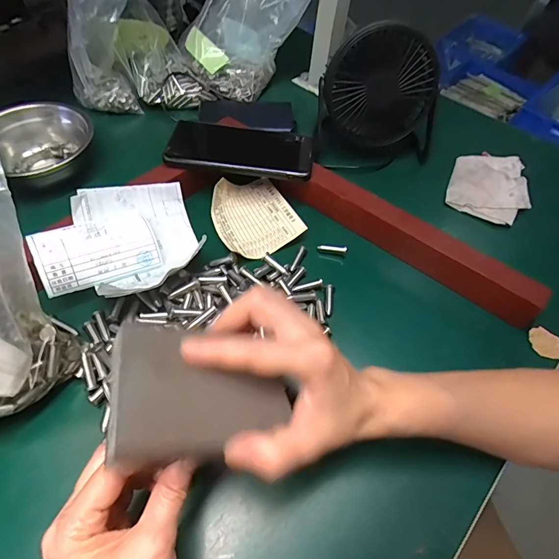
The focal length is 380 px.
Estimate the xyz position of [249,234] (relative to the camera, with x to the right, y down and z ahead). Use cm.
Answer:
(-3.2, -4.8, 41.1)

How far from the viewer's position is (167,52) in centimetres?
54.7

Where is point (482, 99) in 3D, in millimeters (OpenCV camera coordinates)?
(754, -669, 1423)

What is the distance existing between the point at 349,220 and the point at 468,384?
209 millimetres

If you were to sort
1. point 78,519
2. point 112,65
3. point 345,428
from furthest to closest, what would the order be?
point 112,65 > point 345,428 > point 78,519

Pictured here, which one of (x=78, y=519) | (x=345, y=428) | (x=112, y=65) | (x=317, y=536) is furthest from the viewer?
(x=112, y=65)

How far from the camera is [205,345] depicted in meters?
0.213

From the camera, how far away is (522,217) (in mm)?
451

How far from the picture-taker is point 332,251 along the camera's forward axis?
0.397m

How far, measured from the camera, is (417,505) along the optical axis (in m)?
0.268

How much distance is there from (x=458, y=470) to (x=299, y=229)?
0.253m

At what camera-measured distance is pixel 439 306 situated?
0.394 meters

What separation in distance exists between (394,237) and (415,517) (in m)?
0.241

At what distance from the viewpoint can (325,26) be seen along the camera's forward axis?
1.669 ft

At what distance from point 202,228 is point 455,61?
196.2cm

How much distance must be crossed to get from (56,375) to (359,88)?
429 mm

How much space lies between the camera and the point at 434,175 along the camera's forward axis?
504 millimetres

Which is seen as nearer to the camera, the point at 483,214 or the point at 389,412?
the point at 389,412

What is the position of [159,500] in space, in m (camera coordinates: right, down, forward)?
(-0.065, 0.120, 0.208)

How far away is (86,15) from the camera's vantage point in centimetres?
44.3

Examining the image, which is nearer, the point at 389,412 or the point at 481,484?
the point at 389,412

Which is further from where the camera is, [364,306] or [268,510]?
[364,306]

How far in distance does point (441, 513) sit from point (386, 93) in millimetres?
415
